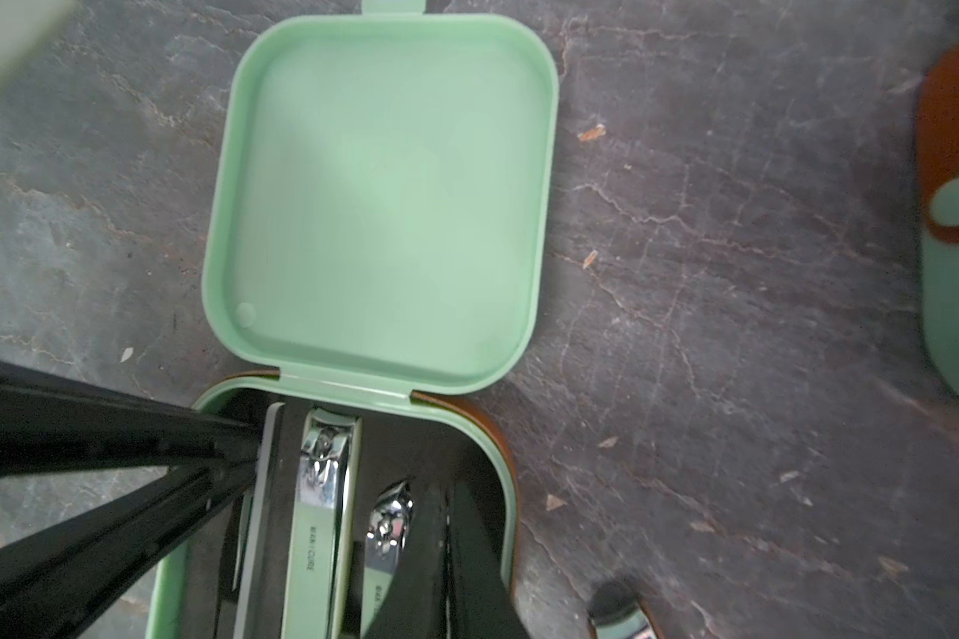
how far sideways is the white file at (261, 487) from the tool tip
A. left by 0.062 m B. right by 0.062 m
A. left by 0.062 m

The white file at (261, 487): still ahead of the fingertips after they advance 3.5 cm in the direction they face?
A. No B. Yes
A. No

